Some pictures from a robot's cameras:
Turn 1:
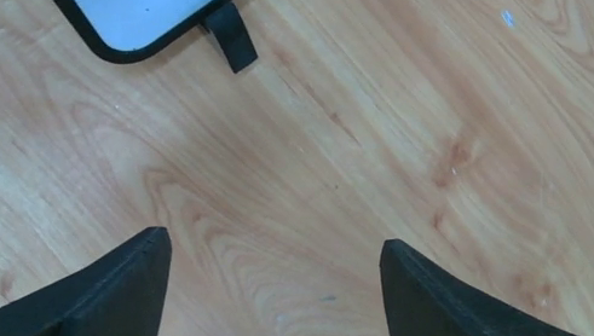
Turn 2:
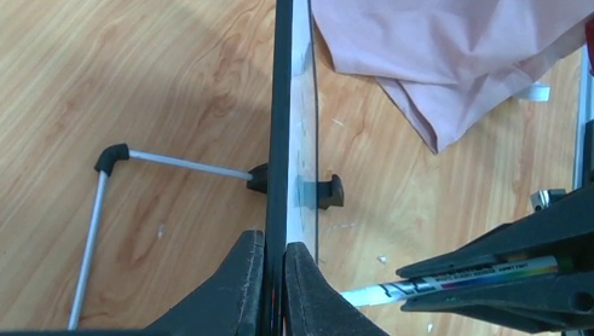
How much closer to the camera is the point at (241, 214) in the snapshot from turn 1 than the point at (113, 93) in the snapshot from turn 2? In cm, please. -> 10.3 cm
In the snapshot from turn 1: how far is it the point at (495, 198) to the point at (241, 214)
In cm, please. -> approximately 13.5 cm
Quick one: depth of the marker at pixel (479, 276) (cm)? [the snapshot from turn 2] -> approximately 25.3 cm
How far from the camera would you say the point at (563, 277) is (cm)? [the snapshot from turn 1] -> approximately 29.0 cm
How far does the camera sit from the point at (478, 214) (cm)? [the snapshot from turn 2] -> approximately 47.7 cm
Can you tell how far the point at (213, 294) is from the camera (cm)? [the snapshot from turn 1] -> approximately 24.3 cm
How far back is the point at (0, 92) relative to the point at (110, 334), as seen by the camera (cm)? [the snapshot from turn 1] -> approximately 11.9 cm
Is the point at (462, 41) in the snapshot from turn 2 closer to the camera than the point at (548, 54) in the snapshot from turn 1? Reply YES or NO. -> NO
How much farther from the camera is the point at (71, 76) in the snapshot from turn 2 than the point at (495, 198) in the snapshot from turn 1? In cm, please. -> 6.0 cm
